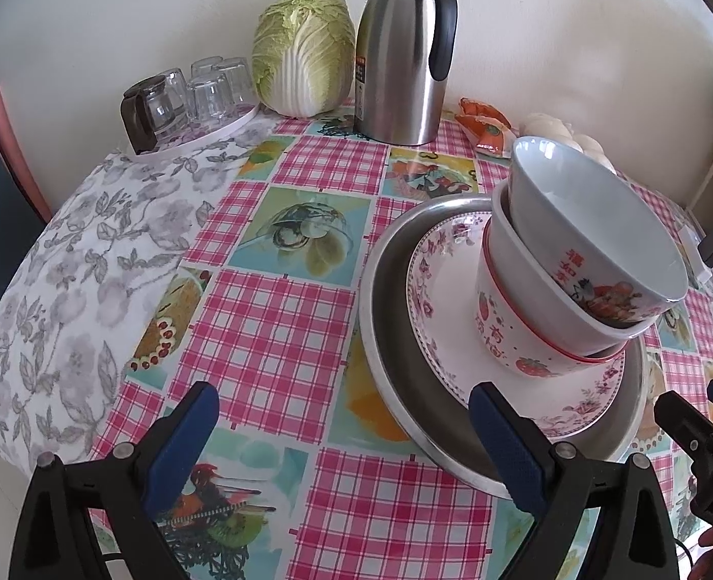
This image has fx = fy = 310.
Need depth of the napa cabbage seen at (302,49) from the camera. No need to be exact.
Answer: 12 inches.
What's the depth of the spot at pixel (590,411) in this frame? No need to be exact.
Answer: 6 inches.
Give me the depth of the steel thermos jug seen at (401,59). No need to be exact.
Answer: 12 inches.
